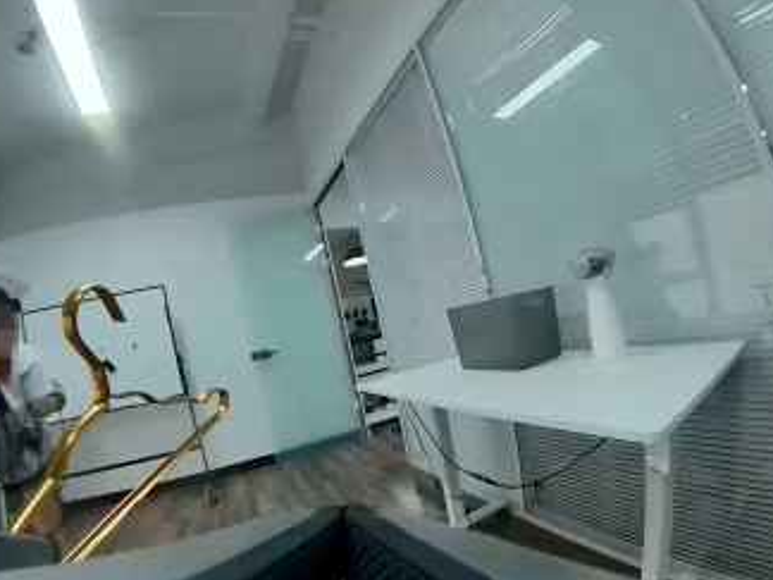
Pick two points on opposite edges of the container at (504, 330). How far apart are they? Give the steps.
True size ≈ 36.1 cm
Edge pixels: (456, 344), (556, 323)
Size in the image = sqrt((556 - 456)^2 + (344 - 323)^2) = 102 px
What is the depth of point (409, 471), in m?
2.421
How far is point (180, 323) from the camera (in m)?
3.007
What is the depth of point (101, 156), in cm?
296.5
